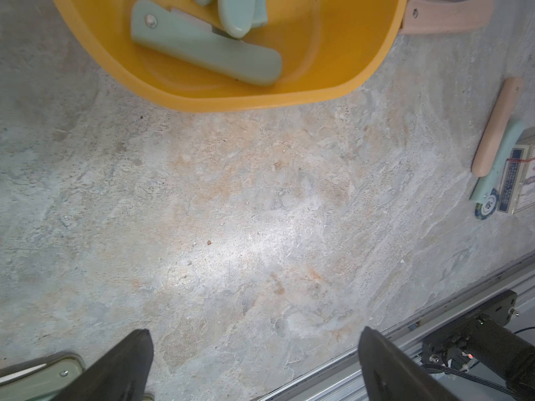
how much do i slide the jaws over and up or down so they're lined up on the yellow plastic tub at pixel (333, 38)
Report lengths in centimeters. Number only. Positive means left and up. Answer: (-5.3, 11.7)
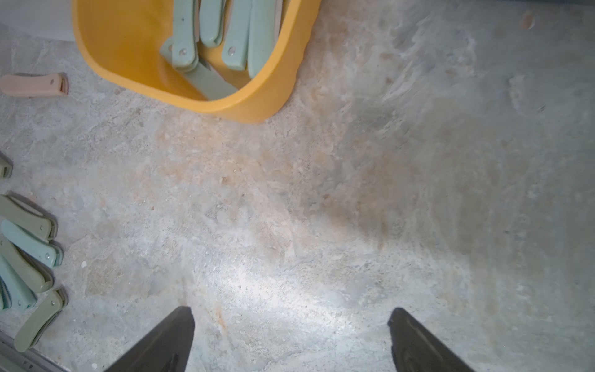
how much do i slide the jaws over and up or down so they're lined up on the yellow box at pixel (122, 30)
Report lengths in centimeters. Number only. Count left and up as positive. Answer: (13.8, 12.5)
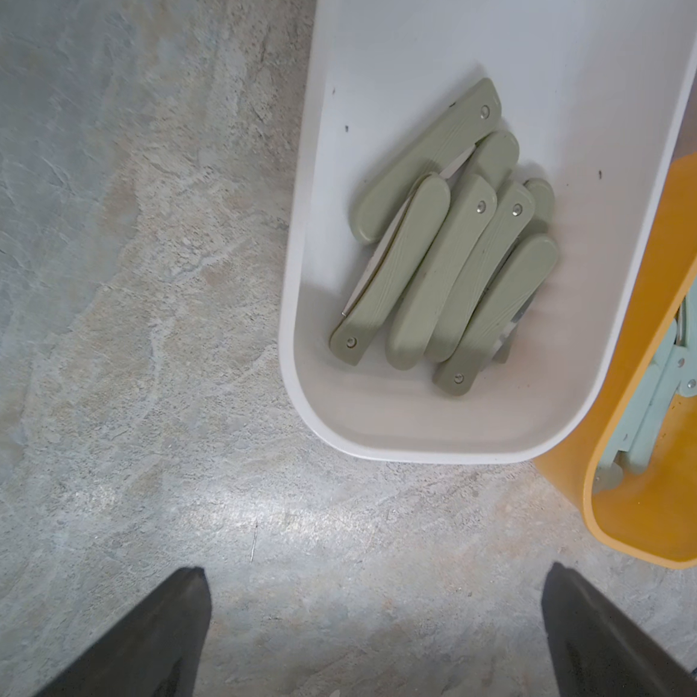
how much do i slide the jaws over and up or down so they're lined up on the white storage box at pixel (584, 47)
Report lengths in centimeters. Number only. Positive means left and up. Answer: (-11.0, 12.6)
